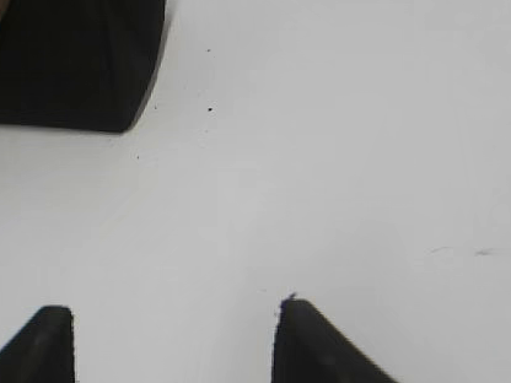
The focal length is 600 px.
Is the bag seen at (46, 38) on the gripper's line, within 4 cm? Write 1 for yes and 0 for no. 0
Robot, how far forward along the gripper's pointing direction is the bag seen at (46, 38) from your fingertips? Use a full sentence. The approach-axis offset between the TCP and the bag seen at (46, 38) is 13.3 in.
